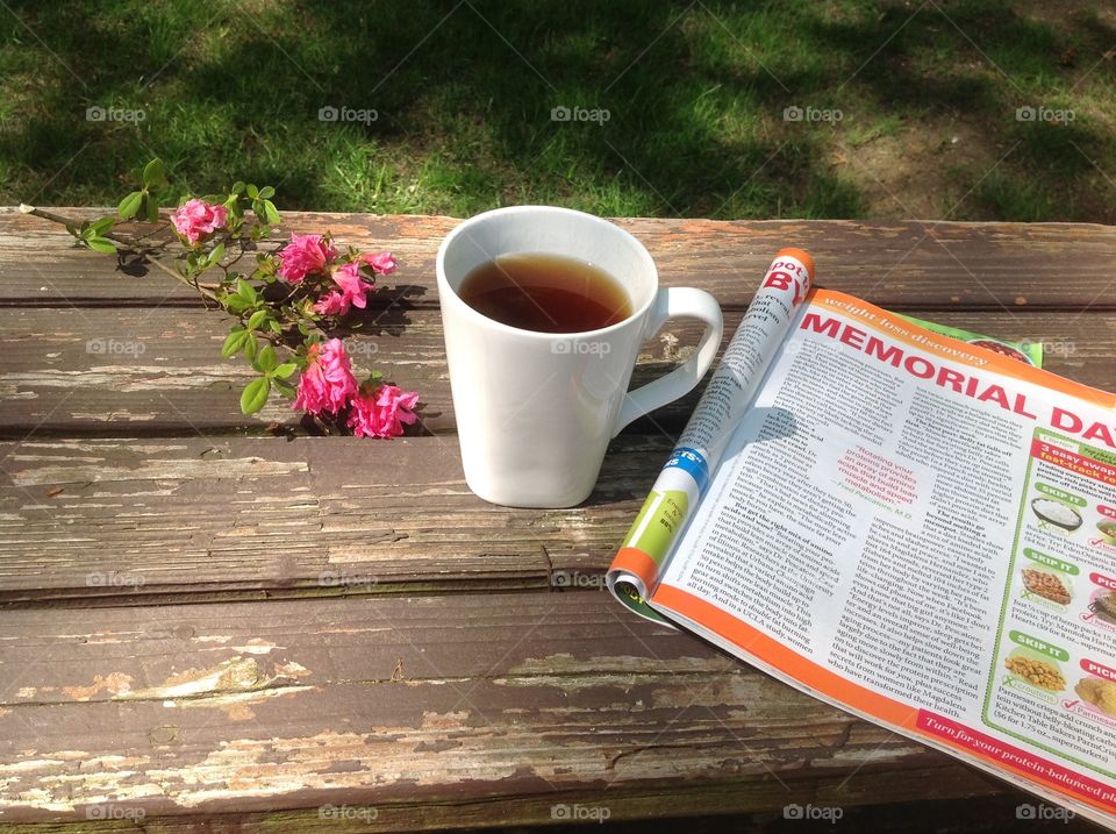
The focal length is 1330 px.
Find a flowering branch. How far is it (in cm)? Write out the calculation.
Position in the image: (264, 296)
Endpoints: (135, 191), (417, 418)
Span in pixels = √((417 − 135)² + (418 − 191)²) = 362 px
True span ≈ 17.2 cm
Depth = focal length × true span / span in pixels = 1330 × 17.2 / 362 = 63.2 cm
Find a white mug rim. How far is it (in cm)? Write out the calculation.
Position in the image: (521, 330)
Endpoints: (435, 261), (658, 284)
Span in pixels = √((658 − 435)² + (284 − 261)²) = 224 px
True span ≈ 8.7 cm
Depth = focal length × true span / span in pixels = 1330 × 8.7 / 224 = 51.7 cm
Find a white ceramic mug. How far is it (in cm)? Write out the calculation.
Position in the image: (551, 373)
Endpoints: (519, 506), (591, 215)
Span in pixels = √((591 − 519)² + (506 − 215)²) = 300 px
True span ≈ 12.0 cm
Depth = focal length × true span / span in pixels = 1330 × 12.0 / 300 = 53.2 cm
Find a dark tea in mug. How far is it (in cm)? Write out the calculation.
Position in the image: (545, 292)
Endpoints: (462, 283), (629, 304)
Span in pixels = √((629 − 462)² + (304 − 283)²) = 168 px
True span ≈ 7.0 cm
Depth = focal length × true span / span in pixels = 1330 × 7.0 / 168 = 55.4 cm
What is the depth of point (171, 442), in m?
0.576
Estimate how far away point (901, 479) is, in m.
0.575
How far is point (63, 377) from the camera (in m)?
0.597
